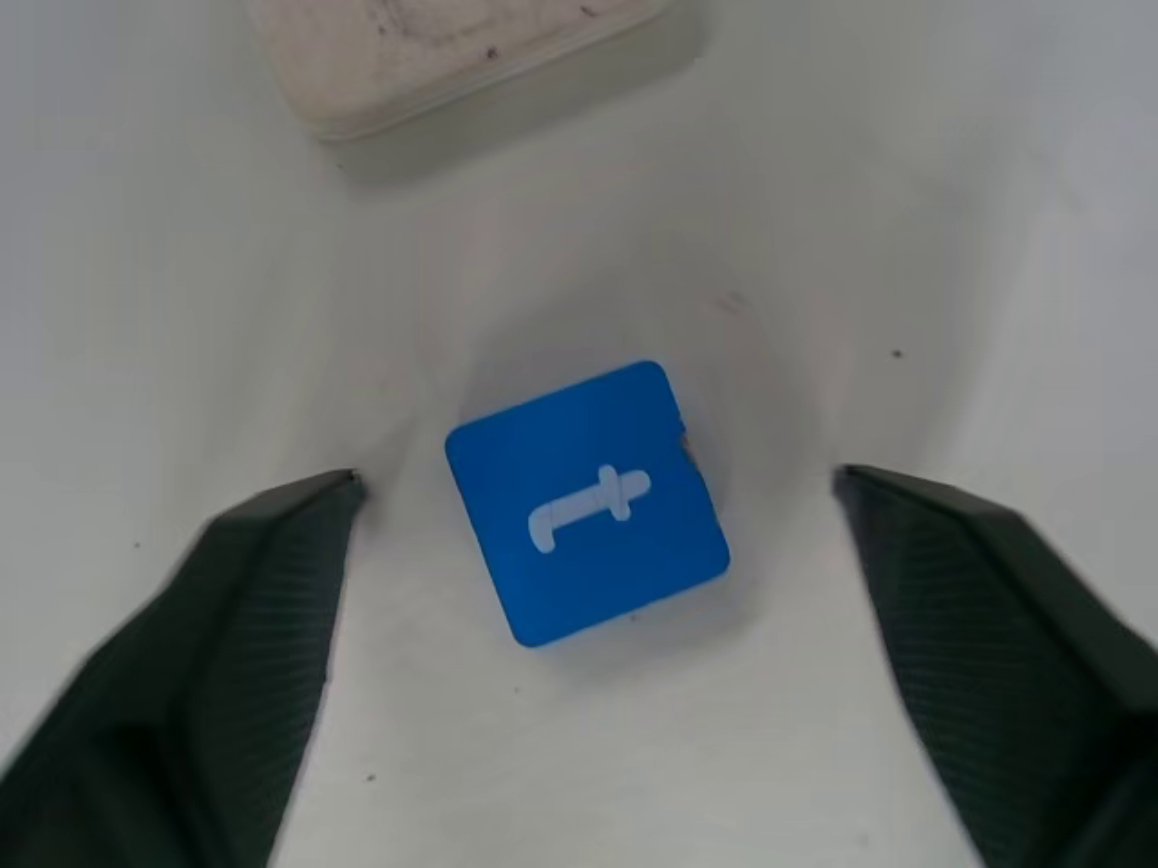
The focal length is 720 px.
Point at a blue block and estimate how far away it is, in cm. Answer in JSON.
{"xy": [585, 492], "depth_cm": 9.2}
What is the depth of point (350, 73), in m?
0.097
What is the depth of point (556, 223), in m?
0.108
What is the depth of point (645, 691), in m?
0.100
